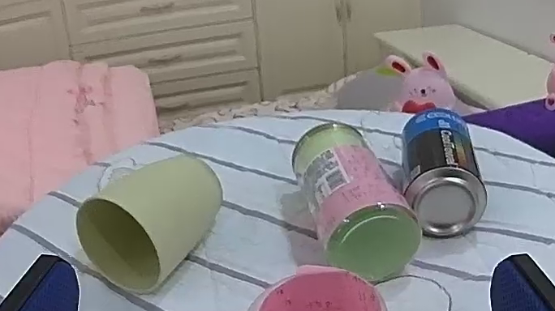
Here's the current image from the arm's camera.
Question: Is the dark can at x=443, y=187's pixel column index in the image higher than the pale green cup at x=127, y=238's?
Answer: yes

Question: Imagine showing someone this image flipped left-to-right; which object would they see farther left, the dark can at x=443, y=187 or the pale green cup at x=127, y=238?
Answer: the dark can

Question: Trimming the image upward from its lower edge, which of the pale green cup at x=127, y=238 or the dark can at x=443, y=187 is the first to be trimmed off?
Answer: the pale green cup

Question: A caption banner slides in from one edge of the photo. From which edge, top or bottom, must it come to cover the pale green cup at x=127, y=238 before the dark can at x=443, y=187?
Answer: bottom

